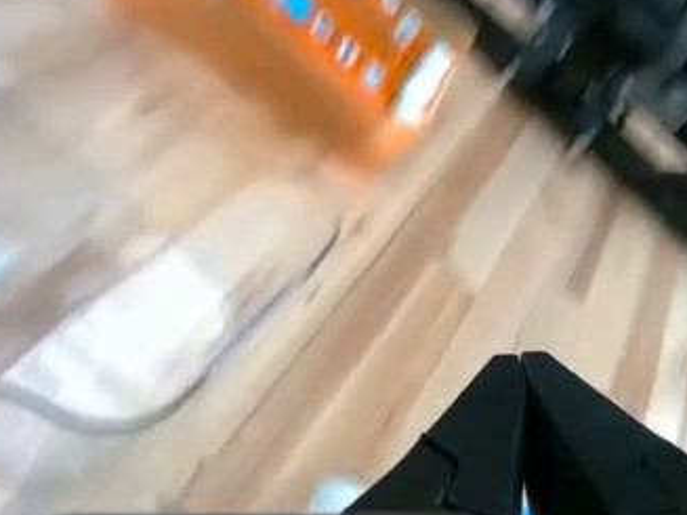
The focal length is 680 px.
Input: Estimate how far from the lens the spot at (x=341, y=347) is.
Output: 44.2cm
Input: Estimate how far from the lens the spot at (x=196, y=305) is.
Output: 41.2cm
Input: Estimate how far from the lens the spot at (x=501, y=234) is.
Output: 58.8cm
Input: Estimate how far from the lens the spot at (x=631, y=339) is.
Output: 59.5cm
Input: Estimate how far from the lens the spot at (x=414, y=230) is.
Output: 53.7cm
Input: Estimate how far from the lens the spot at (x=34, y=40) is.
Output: 46.7cm
